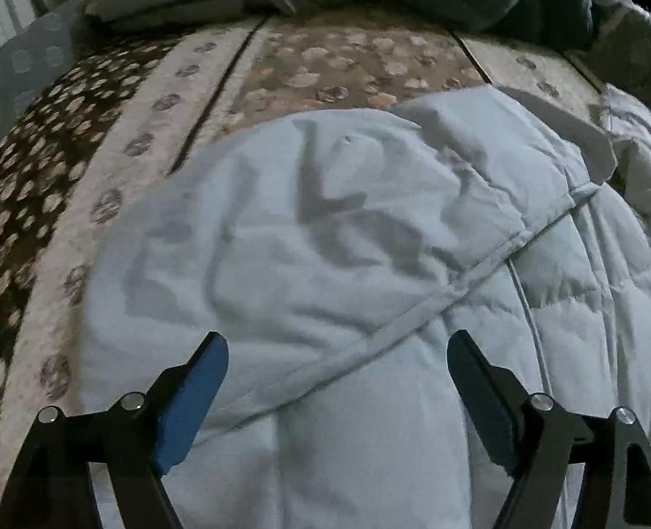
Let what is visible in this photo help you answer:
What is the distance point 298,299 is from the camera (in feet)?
0.546

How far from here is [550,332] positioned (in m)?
0.179

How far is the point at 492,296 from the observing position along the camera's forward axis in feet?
0.644

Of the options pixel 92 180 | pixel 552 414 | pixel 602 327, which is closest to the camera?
pixel 552 414

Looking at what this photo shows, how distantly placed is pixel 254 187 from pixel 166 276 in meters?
0.076

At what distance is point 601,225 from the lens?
211mm

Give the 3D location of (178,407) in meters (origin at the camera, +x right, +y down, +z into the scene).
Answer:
(-0.039, 0.038, 0.074)

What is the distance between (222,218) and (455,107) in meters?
0.197

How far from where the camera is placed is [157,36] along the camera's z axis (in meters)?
0.618

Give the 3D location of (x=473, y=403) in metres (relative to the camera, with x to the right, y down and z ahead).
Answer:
(0.045, 0.043, 0.087)

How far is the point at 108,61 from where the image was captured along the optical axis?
0.568 meters

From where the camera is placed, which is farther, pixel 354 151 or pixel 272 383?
pixel 354 151

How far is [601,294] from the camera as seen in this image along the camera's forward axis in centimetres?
18.3

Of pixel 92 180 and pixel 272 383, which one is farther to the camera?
pixel 92 180

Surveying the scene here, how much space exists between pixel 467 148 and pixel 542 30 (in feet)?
2.196

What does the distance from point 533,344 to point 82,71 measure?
3.347 feet

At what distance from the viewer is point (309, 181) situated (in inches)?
7.85

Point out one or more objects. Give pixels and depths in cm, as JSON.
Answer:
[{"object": "patterned sofa seat", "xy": [134, 146], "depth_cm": 37.1}, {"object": "large pale blue padded jacket", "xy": [336, 252], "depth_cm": 17.8}]
